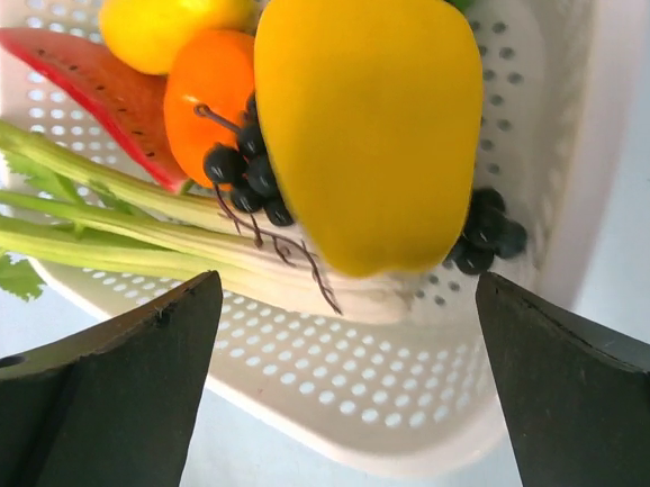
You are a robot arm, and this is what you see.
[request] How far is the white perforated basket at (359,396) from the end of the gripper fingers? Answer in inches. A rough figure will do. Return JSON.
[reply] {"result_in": 3}
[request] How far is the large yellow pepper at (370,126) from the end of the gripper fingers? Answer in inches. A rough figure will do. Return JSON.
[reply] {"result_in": 2}
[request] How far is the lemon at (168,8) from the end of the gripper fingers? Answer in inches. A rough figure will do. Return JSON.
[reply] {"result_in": 8}
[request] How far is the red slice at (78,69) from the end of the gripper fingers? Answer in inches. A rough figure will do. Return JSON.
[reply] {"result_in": 10}
